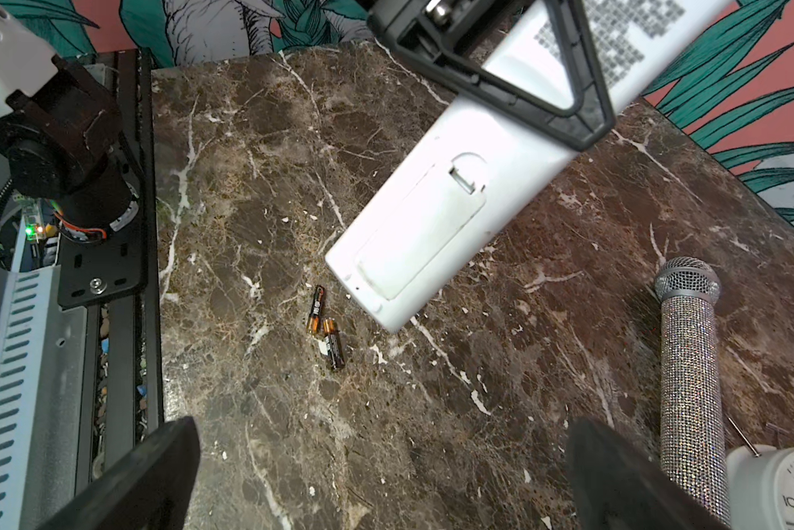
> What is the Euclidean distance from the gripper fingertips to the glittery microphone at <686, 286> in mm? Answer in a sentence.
The glittery microphone at <686, 286> sits 386 mm from the gripper's fingertips.
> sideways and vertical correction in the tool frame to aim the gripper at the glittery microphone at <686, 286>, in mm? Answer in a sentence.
To center the glittery microphone at <686, 286> on the tool axis, the gripper moves 288 mm to the right and 120 mm down.
